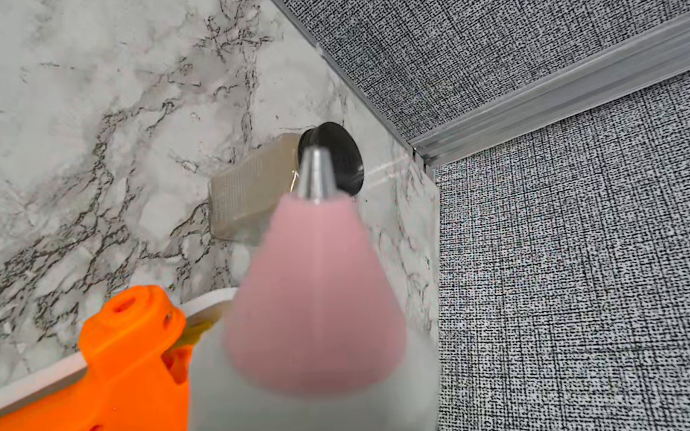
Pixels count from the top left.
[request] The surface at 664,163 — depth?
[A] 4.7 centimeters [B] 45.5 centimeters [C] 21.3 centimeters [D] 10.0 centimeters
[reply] [B]
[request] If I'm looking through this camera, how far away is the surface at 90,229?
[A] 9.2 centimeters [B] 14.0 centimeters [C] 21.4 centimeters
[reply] [C]
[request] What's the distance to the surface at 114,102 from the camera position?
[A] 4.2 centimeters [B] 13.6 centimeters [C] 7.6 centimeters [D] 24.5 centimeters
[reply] [D]
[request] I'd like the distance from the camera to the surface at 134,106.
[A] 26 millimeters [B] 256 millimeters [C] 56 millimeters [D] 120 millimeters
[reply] [B]
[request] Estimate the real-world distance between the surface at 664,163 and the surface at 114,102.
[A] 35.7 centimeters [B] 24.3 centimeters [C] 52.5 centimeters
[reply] [C]
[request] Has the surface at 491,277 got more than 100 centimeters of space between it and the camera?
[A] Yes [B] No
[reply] [B]
